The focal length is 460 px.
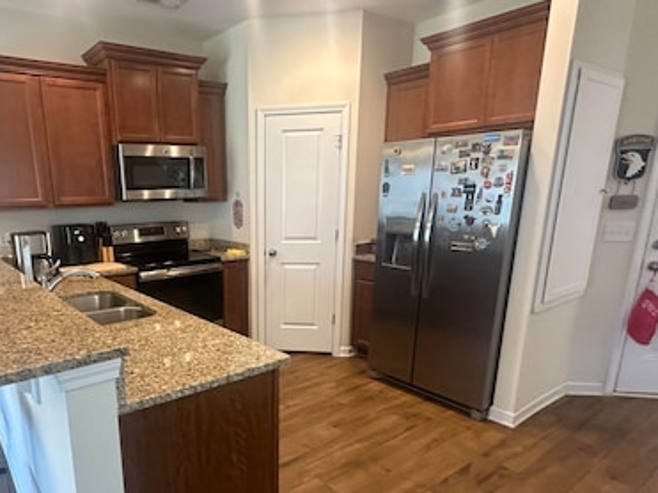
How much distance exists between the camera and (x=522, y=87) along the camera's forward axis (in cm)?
314

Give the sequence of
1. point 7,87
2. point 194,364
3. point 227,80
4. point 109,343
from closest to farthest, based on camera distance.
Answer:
1. point 109,343
2. point 194,364
3. point 7,87
4. point 227,80

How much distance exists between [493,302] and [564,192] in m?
0.71

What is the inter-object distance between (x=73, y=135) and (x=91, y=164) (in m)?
0.23

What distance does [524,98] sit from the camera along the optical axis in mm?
3127

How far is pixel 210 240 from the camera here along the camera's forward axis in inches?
174

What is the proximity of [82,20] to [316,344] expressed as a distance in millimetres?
3283

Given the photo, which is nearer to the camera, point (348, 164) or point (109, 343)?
point (109, 343)

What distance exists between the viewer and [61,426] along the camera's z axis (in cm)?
102

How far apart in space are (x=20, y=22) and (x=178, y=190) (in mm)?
1643

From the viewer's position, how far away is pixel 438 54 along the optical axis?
353cm

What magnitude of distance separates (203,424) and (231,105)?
336 cm

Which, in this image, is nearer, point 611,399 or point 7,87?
point 7,87

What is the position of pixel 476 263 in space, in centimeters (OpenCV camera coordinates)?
(84, 13, 302)

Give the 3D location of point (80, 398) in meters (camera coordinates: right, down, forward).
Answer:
(-0.62, 0.37, 1.00)

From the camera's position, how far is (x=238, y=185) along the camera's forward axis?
162 inches

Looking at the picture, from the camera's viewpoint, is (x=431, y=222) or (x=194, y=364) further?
(x=431, y=222)

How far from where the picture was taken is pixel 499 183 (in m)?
2.92

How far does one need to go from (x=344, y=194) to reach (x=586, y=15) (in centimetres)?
179

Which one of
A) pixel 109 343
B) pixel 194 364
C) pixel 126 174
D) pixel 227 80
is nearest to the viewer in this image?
pixel 109 343

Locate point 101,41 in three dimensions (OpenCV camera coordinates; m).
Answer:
(-1.80, -1.59, 3.54)

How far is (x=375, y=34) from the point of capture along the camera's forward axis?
406 cm

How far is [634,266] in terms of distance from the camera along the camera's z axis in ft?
11.8
